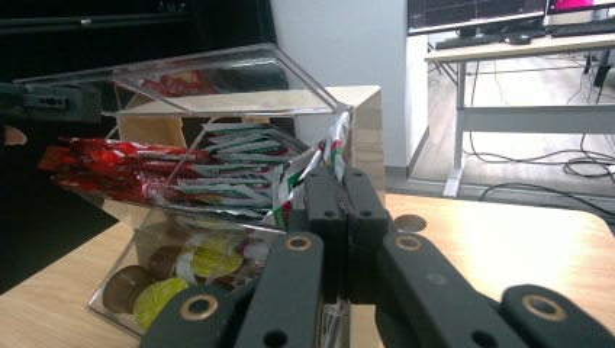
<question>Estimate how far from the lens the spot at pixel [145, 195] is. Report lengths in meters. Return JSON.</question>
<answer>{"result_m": 0.230}</answer>
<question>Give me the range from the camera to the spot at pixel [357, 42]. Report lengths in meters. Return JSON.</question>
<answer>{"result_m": 1.726}</answer>
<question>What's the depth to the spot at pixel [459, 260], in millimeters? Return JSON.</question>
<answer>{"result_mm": 409}</answer>
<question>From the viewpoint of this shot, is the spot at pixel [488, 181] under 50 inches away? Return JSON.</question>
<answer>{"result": false}</answer>
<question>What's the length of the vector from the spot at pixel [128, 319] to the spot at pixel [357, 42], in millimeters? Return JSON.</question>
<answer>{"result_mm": 1722}</answer>
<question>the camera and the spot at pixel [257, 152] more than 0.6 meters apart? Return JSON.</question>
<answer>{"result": false}</answer>
